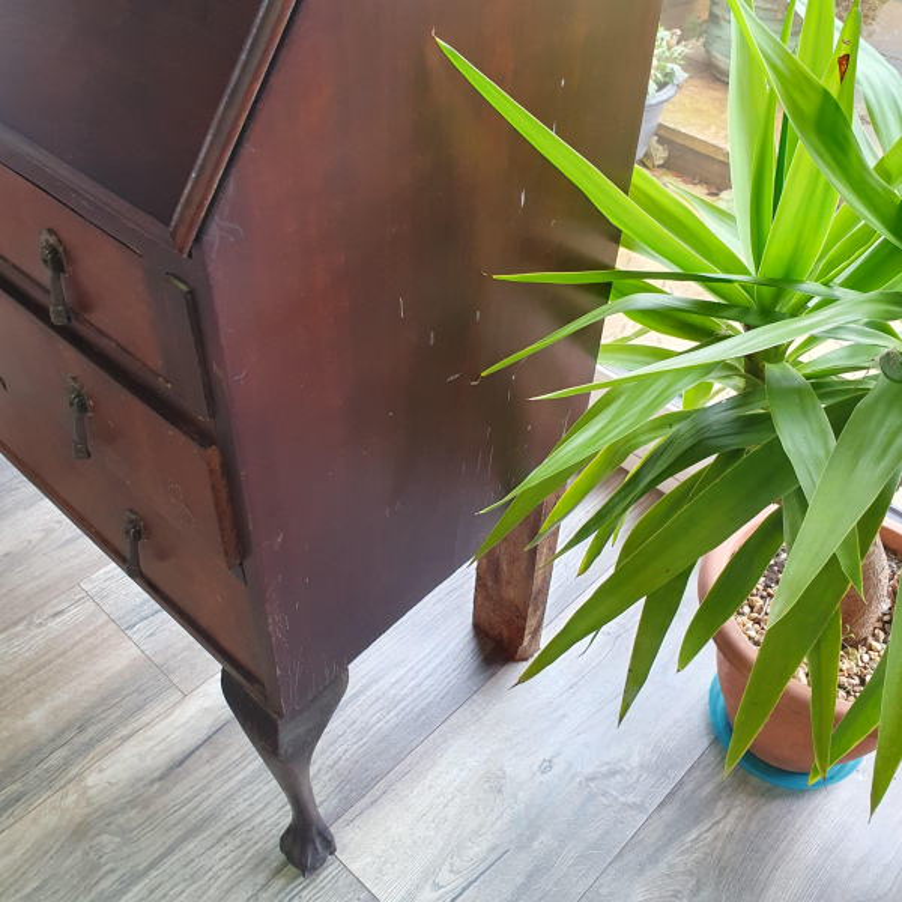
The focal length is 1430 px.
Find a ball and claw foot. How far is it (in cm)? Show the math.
Pixel: (292, 762)
Endpoints: (226, 671), (316, 869)
Size in the image = sqrt((316 - 226)**2 + (869 - 671)**2) = 217 px
Physical size ~ 22.4 cm
Distance from the camera = focal length * physical size / size in the image = 1430 * 22.4 / 217 = 147.6 cm
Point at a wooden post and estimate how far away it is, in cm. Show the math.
Pixel: (516, 587)
Endpoints: (505, 653), (552, 495)
Size in the image = sqrt((552 - 505)**2 + (653 - 495)**2) = 165 px
Physical size ~ 20.4 cm
Distance from the camera = focal length * physical size / size in the image = 1430 * 20.4 / 165 = 176.8 cm
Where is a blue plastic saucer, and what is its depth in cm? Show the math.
Pixel: (764, 765)
Endpoints: (708, 708), (829, 785)
Size in the image = sqrt((829 - 708)**2 + (785 - 708)**2) = 143 px
Physical size ~ 17.3 cm
Distance from the camera = focal length * physical size / size in the image = 1430 * 17.3 / 143 = 173.0 cm
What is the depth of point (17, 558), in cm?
196.2
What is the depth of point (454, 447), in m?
1.413
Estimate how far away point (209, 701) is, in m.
1.807
